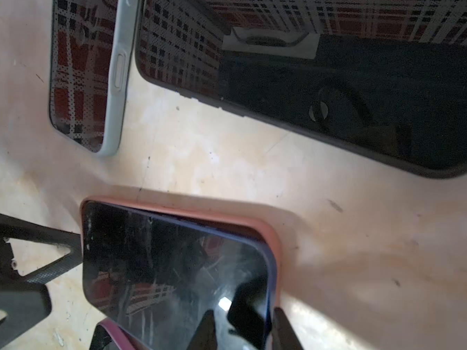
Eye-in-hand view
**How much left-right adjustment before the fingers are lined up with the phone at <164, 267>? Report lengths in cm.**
The lateral offset of the phone at <164, 267> from the gripper fingertips is 3.8 cm to the left.

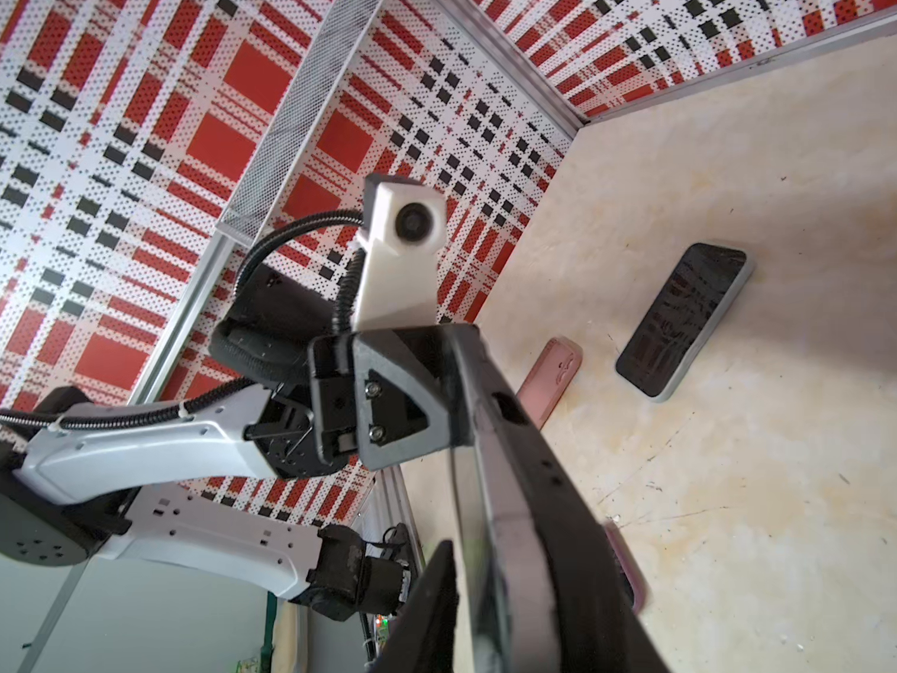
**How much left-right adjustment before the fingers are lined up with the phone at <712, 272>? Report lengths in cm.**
The lateral offset of the phone at <712, 272> from the gripper fingertips is 19.1 cm to the right.

